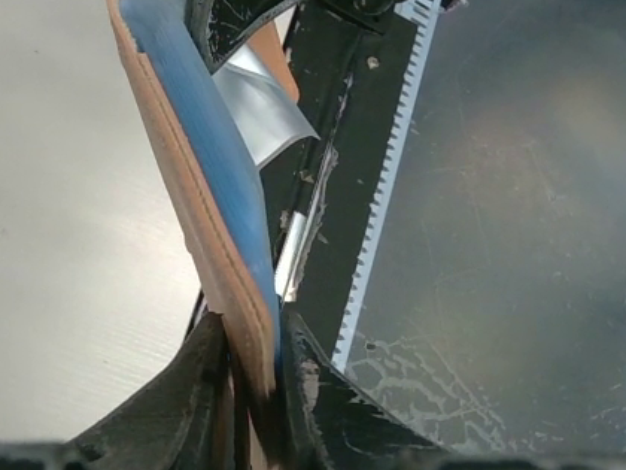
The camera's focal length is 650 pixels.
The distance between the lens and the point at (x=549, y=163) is 65.2 centimeters.
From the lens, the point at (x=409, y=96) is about 58.9 centimeters away.
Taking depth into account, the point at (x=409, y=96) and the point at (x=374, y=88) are 3.6 centimeters apart.
